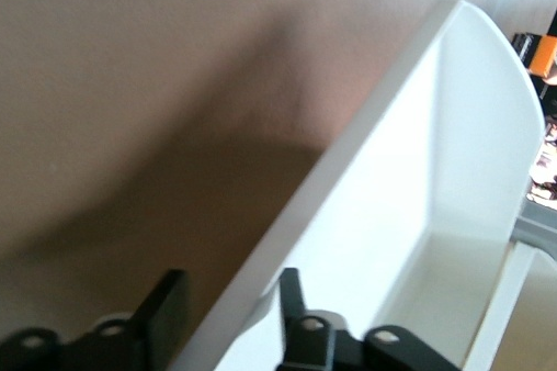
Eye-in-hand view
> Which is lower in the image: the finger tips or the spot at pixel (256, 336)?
The spot at pixel (256, 336) is lower in the image.
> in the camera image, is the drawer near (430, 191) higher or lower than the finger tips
The drawer near (430, 191) is higher in the camera image.
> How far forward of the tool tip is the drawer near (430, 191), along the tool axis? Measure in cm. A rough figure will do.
It's 17 centimetres.
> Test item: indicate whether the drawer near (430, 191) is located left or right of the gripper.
Right for the drawer near (430, 191).
